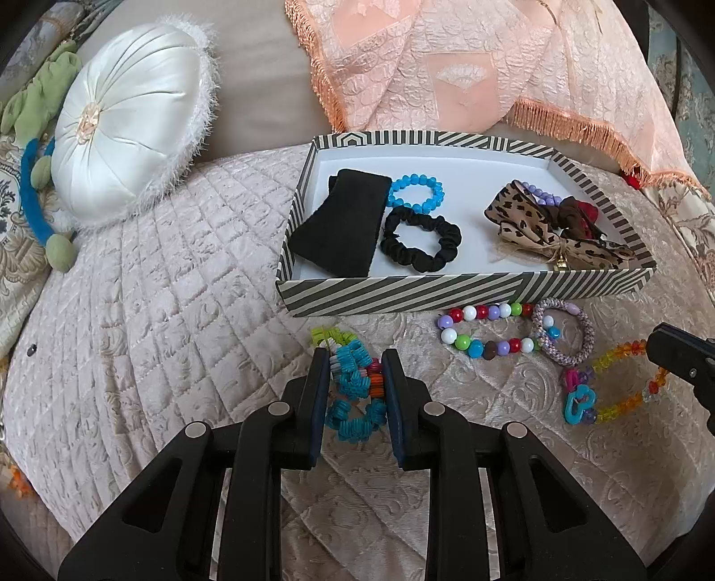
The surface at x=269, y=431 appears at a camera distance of 3 inches.
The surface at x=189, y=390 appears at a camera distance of 6 inches.
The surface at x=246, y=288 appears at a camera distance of 8 inches.
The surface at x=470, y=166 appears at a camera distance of 11 inches.
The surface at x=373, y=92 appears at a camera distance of 12 inches.
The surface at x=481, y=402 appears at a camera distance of 5 inches.
